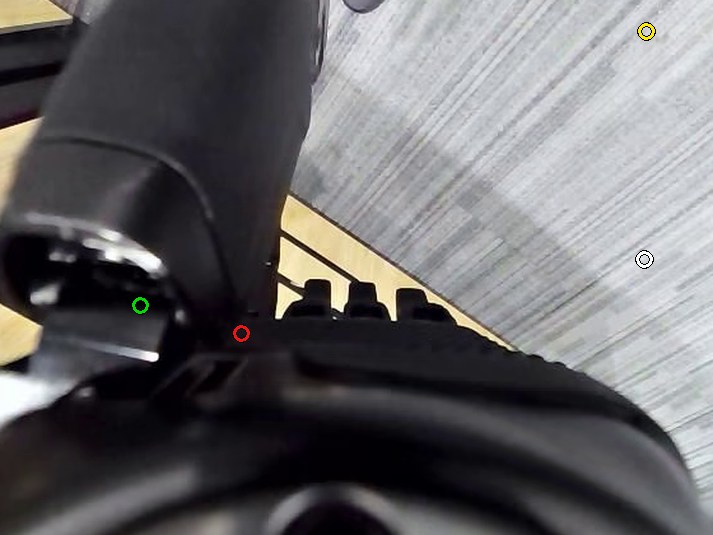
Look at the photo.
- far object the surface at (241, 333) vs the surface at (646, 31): The surface at (646, 31).
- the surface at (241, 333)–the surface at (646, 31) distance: 0.71 m.
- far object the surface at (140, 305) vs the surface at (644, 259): The surface at (644, 259).
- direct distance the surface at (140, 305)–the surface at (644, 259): 0.87 m.
